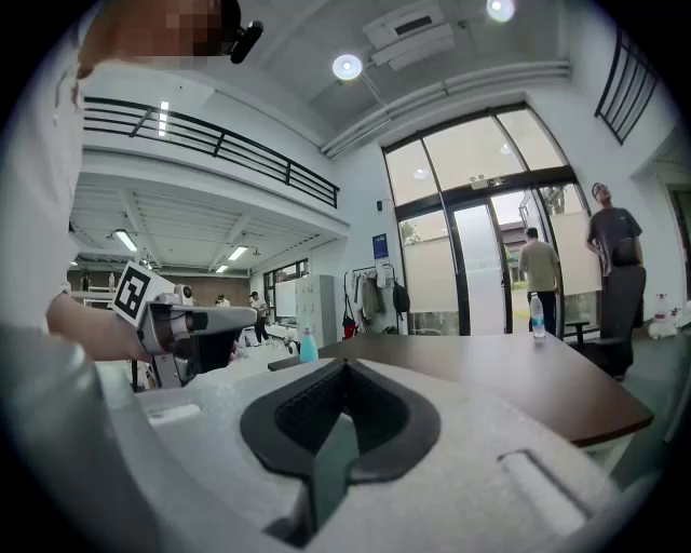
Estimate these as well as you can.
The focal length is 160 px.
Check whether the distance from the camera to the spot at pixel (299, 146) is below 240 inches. yep
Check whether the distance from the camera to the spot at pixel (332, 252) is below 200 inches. yep
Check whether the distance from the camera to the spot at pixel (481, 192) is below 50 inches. nope
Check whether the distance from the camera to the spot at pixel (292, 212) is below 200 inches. yep
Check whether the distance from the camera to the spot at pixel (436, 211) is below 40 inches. nope
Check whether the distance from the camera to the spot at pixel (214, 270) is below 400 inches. yep
